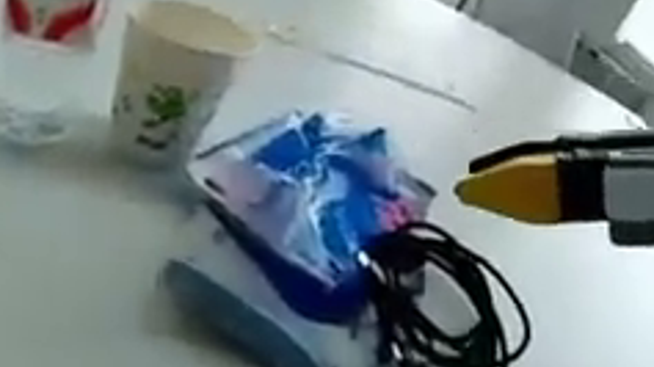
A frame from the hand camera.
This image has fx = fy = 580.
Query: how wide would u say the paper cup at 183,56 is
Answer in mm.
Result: 57 mm
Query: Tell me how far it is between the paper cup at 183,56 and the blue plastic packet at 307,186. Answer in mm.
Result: 88 mm
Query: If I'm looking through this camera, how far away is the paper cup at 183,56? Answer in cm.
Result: 27.0 cm
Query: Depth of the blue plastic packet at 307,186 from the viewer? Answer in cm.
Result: 27.4 cm
